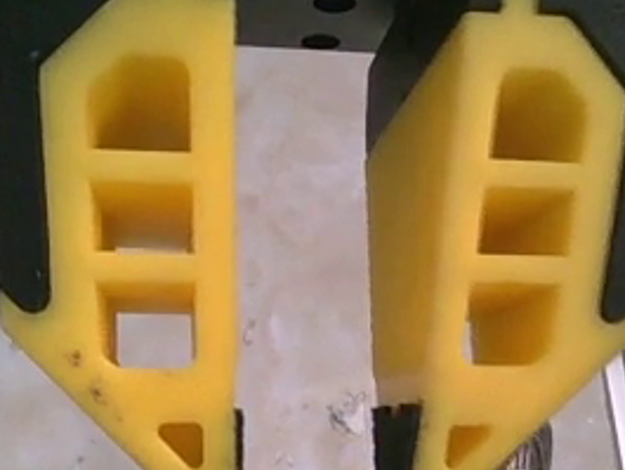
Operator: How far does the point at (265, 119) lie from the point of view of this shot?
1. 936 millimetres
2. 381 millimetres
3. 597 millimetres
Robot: 2. 381 millimetres
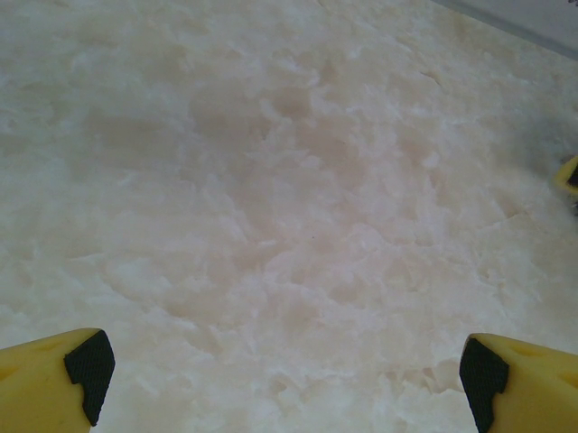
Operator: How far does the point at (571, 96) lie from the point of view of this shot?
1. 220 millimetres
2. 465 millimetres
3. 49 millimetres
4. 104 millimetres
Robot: 2. 465 millimetres
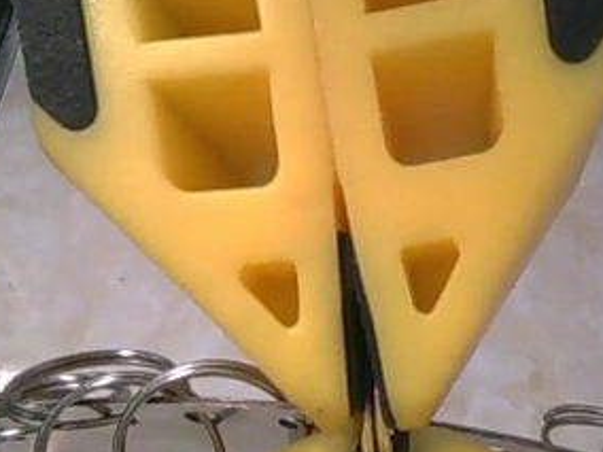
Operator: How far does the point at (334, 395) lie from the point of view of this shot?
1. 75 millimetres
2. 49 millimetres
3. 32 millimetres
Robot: 1. 75 millimetres
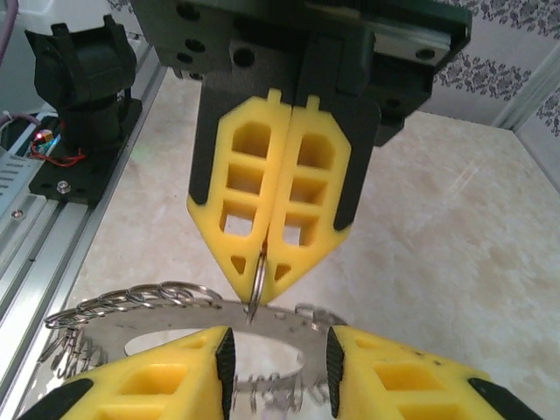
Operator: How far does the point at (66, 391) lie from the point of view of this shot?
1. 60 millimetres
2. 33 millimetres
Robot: 1. 60 millimetres
